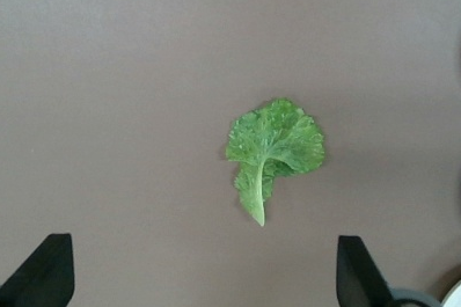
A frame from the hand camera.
Q: How far back from the lens is the lettuce (m)?
A: approx. 0.601 m
Q: Relative to where the hand is now, is the lettuce left or right?
A: right
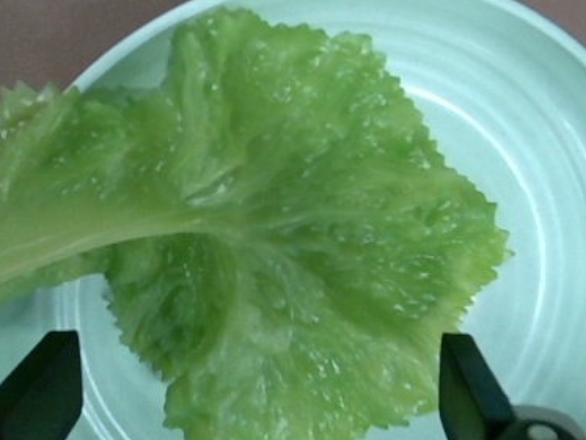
Q: How far back from the lens is the smooth mint green plate at (577, 176) (m)?
A: approx. 0.180 m
Q: Relative to where the hand is now, is the smooth mint green plate at (577, 176) left or right?
A: right
